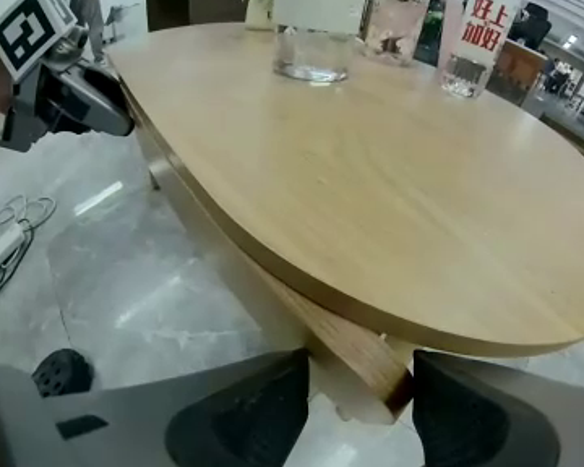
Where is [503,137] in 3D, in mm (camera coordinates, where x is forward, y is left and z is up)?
(162, -189, 93)

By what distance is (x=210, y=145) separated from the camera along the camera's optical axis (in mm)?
123

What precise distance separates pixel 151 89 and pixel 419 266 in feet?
0.771

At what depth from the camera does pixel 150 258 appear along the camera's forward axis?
2.063ft

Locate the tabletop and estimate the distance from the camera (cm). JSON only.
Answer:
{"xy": [411, 182], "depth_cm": 10.5}

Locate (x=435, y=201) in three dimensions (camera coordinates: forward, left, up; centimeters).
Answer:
(9.6, -6.3, 1.5)

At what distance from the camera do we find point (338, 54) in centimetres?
18.4

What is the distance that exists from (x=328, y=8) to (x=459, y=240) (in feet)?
0.651

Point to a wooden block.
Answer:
(359,370)

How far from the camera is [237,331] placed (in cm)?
50.6

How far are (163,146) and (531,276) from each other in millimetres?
196

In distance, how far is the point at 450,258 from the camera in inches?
3.01

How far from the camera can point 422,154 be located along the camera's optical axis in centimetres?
12.3

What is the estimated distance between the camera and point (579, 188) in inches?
4.56

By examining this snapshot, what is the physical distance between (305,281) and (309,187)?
47 mm

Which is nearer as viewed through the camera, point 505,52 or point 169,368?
point 169,368

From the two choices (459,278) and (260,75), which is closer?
(459,278)

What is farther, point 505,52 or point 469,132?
point 505,52

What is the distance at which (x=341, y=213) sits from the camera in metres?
0.092
